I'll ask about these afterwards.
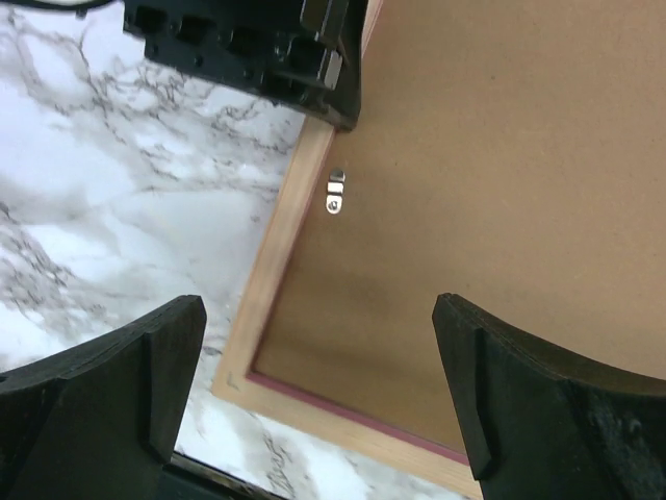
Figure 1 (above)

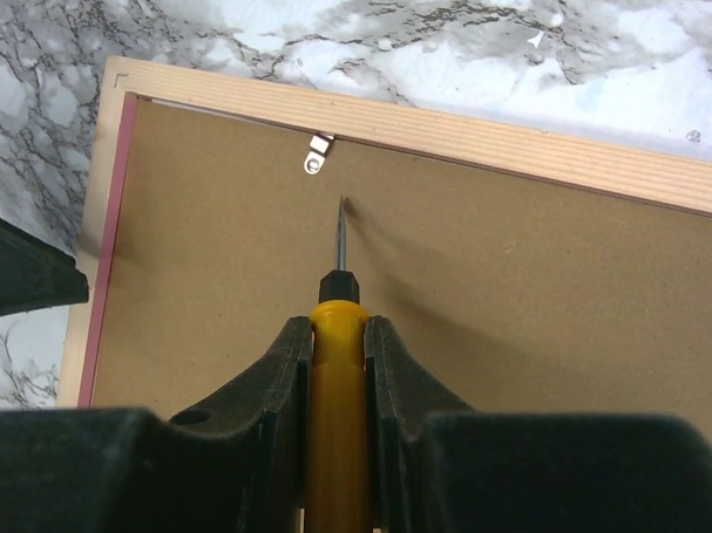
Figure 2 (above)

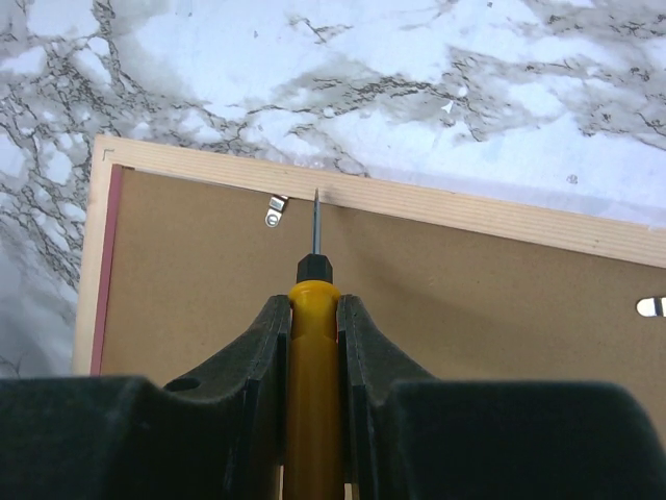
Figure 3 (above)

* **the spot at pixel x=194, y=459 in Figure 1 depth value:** 0.25 m
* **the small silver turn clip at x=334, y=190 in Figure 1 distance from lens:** 0.21 m
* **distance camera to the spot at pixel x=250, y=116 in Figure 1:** 0.23 m
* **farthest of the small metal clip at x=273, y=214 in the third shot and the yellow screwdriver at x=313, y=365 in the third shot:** the small metal clip
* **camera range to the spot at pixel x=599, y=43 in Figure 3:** 0.18 m
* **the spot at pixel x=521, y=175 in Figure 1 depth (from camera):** 0.20 m
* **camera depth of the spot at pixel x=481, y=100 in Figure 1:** 0.21 m
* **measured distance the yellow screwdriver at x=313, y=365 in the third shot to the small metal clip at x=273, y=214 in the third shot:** 0.12 m
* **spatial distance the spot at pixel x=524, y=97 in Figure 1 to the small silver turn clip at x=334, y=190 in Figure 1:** 0.11 m
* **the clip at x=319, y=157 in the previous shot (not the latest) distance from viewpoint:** 0.19 m
